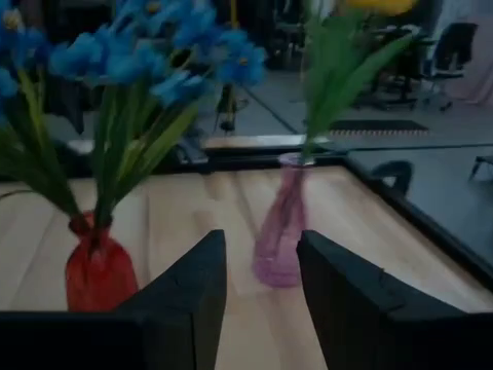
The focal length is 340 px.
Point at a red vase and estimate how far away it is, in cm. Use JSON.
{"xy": [100, 272], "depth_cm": 28.2}
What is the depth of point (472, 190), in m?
2.434
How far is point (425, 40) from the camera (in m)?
4.333
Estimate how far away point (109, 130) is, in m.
0.246
